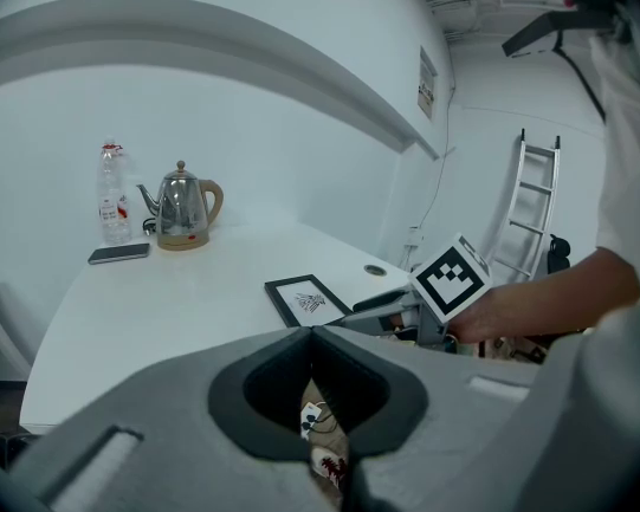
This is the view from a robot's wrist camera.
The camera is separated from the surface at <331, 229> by 1.03 m.
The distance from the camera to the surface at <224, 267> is 0.39 m.
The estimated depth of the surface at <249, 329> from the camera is 0.26 m.
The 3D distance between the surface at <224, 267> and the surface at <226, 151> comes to 0.43 m.
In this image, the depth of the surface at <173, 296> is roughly 0.27 m.
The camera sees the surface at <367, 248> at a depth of 1.35 m.
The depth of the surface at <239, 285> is 0.35 m.
